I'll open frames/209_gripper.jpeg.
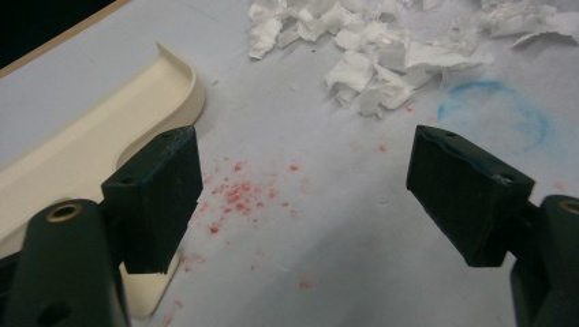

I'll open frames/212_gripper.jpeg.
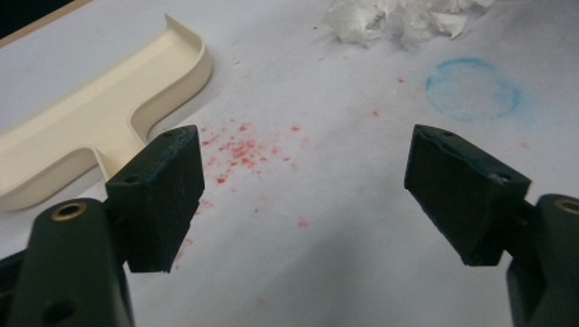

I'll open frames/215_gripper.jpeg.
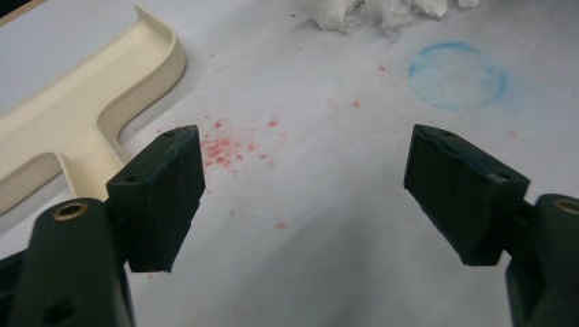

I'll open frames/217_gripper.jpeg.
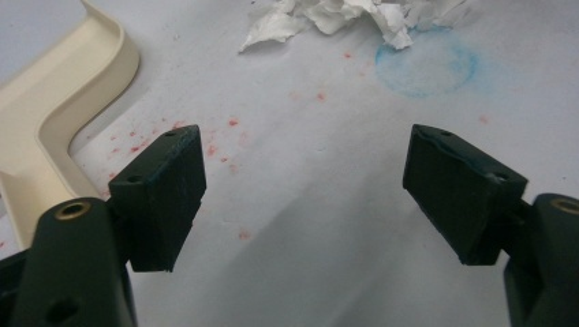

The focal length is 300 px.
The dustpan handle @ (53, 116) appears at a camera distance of 15 cm.
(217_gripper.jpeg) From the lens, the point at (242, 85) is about 16 cm away.
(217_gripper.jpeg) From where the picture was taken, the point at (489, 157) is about 8 cm away.
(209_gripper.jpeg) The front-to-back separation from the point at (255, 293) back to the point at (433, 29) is 6 cm.
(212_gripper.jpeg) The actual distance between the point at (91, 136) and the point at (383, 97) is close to 20 cm.
